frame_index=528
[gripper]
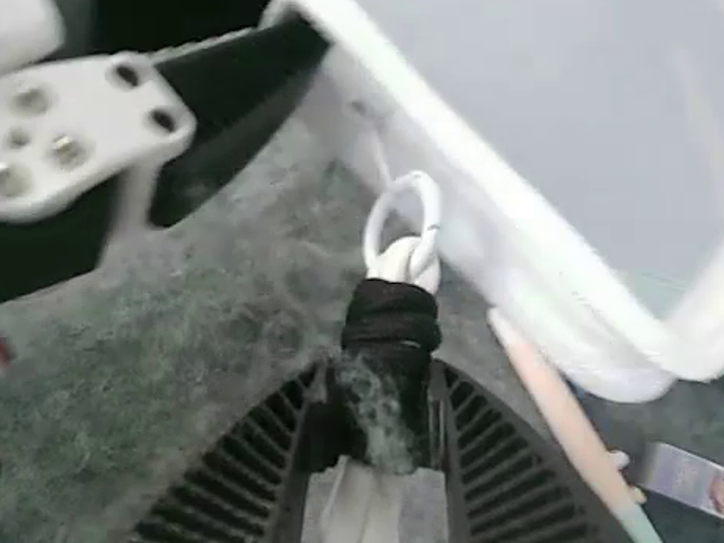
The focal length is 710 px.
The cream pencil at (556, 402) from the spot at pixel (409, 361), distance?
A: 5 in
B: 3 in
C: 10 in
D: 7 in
A
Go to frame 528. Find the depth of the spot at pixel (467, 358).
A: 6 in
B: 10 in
B
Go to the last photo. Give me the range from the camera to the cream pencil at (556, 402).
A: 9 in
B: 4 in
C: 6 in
A
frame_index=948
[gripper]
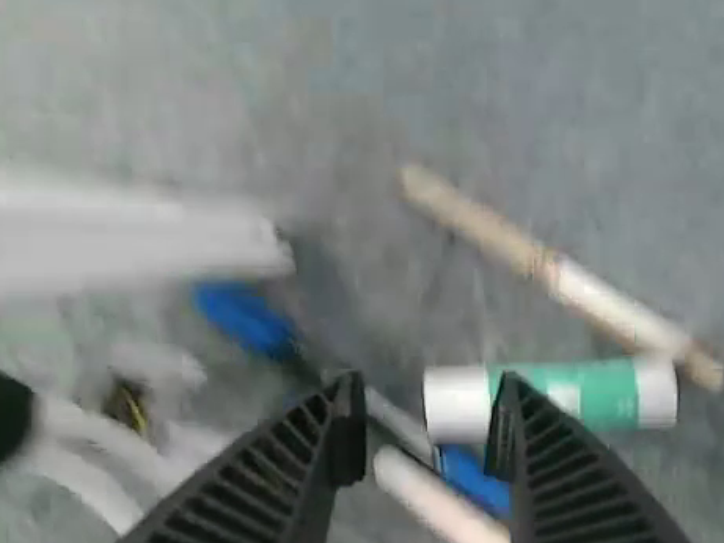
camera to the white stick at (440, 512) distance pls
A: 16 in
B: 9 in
B
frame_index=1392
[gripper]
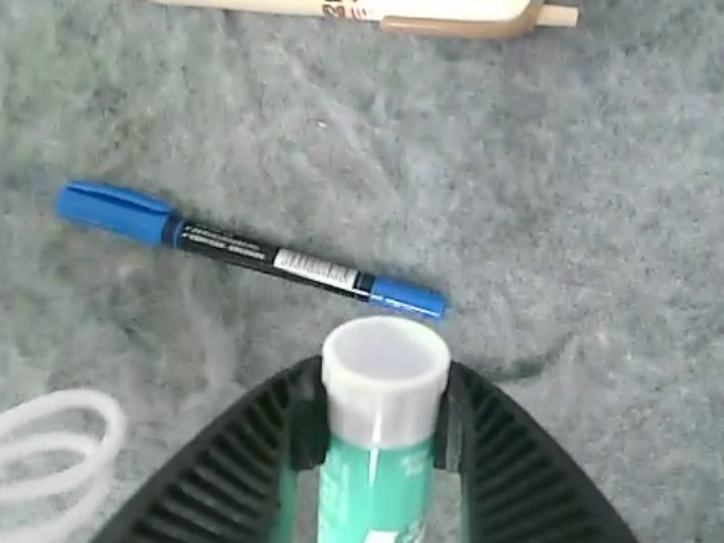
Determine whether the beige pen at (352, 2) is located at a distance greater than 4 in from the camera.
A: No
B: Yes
B
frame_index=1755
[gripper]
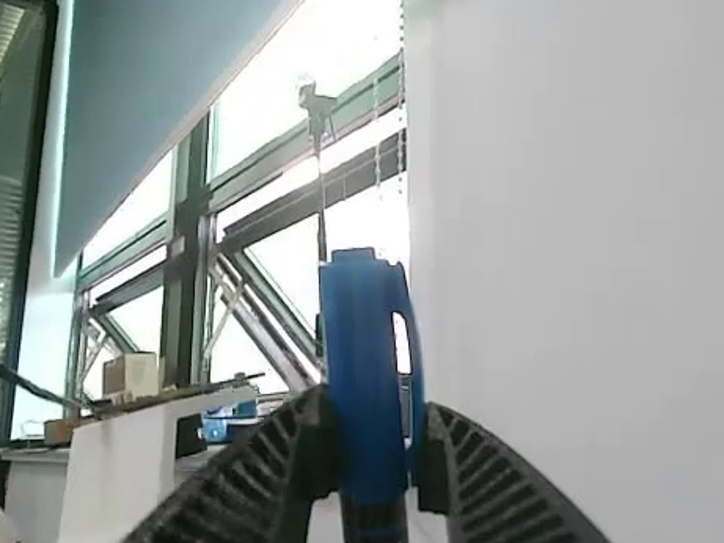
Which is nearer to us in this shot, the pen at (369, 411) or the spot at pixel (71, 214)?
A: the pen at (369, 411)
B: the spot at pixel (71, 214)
A
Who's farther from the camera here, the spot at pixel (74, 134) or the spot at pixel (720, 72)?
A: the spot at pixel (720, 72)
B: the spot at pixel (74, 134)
B
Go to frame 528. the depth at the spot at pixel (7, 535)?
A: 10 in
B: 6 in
A
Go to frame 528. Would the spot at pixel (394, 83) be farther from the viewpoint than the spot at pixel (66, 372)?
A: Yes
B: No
B
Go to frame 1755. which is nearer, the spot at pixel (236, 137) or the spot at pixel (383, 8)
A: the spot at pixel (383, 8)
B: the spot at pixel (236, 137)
A
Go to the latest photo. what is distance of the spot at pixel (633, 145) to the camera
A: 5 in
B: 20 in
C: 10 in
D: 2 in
B
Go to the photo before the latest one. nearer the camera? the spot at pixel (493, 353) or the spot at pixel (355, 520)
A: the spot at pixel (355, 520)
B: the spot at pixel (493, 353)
A
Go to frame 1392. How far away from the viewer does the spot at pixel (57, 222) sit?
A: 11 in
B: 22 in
A
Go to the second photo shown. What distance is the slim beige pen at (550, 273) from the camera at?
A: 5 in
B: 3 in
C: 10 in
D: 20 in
C
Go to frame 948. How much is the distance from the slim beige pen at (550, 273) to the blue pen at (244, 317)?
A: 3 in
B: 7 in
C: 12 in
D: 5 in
D
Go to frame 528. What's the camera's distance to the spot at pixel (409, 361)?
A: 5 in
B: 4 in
A
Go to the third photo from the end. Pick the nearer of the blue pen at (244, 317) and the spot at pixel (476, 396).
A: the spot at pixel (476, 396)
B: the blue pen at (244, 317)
A
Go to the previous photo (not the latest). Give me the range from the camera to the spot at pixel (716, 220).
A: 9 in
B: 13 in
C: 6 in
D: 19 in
A
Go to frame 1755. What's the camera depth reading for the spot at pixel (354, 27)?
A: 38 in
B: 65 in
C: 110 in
A
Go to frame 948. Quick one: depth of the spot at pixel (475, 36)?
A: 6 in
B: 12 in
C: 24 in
B
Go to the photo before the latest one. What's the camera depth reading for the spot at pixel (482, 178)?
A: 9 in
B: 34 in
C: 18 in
A
